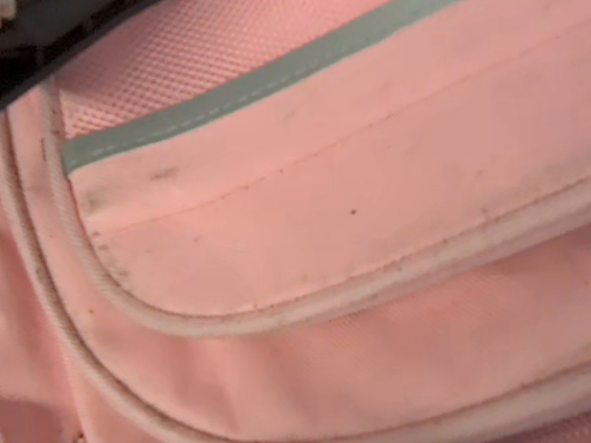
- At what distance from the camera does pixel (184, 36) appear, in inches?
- Roughly 6.5 inches
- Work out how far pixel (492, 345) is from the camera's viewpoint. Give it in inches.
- Roughly 4.8 inches
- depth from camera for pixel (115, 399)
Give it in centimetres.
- Roughly 14.4 centimetres
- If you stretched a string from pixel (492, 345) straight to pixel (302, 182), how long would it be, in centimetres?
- Roughly 5.3 centimetres
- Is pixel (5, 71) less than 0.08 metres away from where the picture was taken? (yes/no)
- No
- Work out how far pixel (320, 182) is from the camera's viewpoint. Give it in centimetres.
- Roughly 14.3 centimetres
